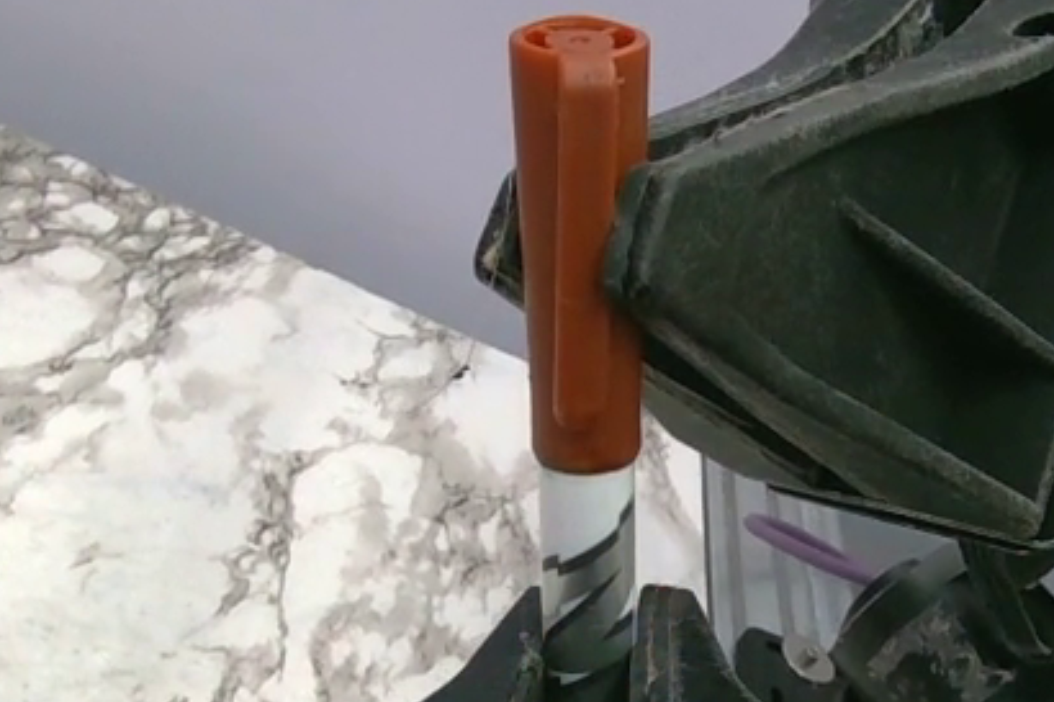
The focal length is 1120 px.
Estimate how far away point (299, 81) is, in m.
0.580
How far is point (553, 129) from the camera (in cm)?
9.7
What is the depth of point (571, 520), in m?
0.112
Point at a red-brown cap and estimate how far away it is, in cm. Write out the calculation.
Pixel: (574, 52)
Edges: (578, 16), (578, 471)
Apparent size = 471 - 16 = 455 px
Actual size ≈ 4.2 cm
Distance = focal length · actual size / apparent size = 1120 · 4.2 / 455 = 10.3 cm
